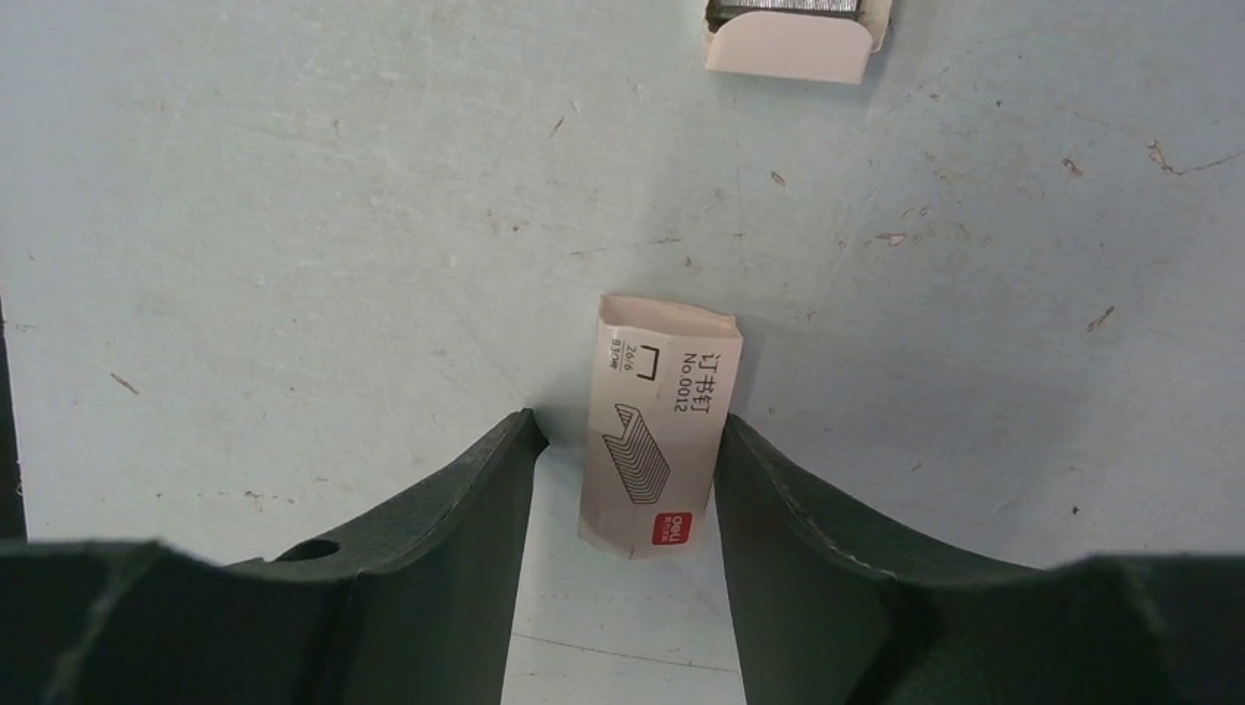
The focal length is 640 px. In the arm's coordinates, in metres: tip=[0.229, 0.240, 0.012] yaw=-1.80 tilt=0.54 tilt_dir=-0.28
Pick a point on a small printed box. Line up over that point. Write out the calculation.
Small printed box: at (667, 344)
Where the gripper would land: (621, 424)
Offset right in the picture ≈ 0.008 m
Offset up in the picture ≈ 0.027 m
Picture right, in the arm's axes = (cos(yaw), sin(yaw)) = (cos(-1.80), sin(-1.80)) = (-0.227, -0.974)
Picture up, in the arm's axes = (-sin(yaw), cos(yaw)) = (0.974, -0.227)
Move = offset right · picture right + offset up · picture up = 0.008 · (-0.227, -0.974) + 0.027 · (0.974, -0.227) = (0.024, -0.014) m
Target = tip + move = (0.229, 0.240) + (0.024, -0.014) = (0.253, 0.226) m
Distance to move = √(0.024² + (-0.014)²) = 0.028 m
Lined up to begin with (within 0.02 m)? 0.028 ≥ 0.02, so no
